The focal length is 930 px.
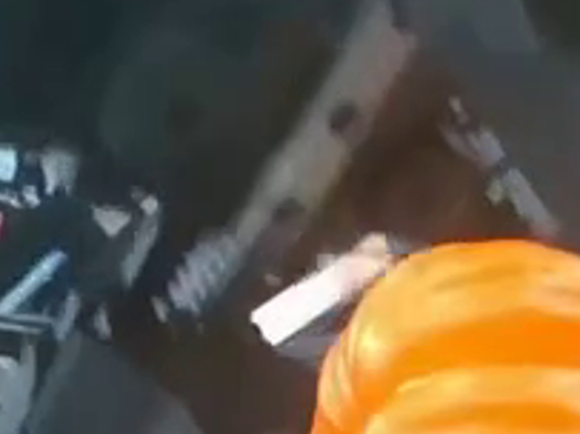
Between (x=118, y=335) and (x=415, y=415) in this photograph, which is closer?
(x=415, y=415)

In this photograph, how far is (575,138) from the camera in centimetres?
12.3

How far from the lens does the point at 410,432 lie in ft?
0.30

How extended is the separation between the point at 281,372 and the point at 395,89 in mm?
58

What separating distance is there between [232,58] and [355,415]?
8.4cm

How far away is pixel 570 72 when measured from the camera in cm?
12.5

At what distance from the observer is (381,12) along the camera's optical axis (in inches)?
6.44

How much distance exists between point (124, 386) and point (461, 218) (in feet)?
0.25

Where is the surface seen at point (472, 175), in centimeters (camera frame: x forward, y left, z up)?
(17.9, -3.6, 0.8)

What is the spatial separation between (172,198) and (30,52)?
0.04 m

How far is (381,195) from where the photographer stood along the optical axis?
17.6 centimetres

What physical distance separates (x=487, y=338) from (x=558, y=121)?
4.0cm

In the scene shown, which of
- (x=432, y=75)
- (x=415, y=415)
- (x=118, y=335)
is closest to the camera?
(x=415, y=415)

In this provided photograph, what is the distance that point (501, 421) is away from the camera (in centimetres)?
8.9

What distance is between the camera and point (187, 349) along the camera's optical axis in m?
0.18

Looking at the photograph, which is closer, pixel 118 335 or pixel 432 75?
pixel 432 75

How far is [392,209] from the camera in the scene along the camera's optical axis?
178mm

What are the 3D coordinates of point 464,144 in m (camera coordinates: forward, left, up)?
(0.174, -0.033, 0.014)

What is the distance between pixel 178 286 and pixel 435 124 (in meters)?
0.06

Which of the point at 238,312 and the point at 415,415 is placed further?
the point at 238,312

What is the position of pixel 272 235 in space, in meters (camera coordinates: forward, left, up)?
(0.175, 0.003, -0.004)

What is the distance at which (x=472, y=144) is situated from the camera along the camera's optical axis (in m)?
0.17

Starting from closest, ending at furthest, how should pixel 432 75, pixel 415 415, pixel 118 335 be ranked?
pixel 415 415 < pixel 432 75 < pixel 118 335
